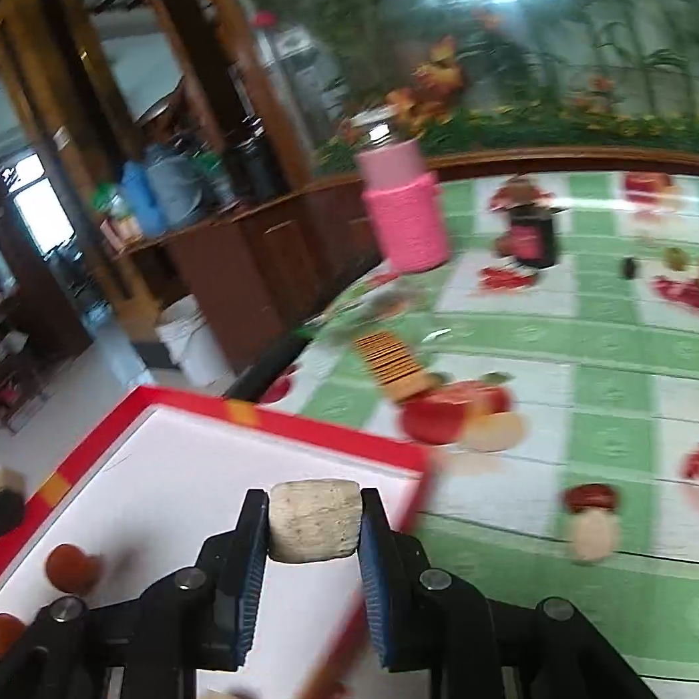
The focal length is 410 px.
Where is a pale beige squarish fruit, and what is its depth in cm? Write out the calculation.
Position in the image: (315, 517)
Endpoints: (315, 479), (315, 561)
Apparent size = 561 - 479 = 82 px
True size ~ 2.4 cm
Distance from the camera = focal length * true size / apparent size = 410 * 2.4 / 82 = 12.0 cm
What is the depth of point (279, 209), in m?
1.316
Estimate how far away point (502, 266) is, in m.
0.385
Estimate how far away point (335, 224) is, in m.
1.330
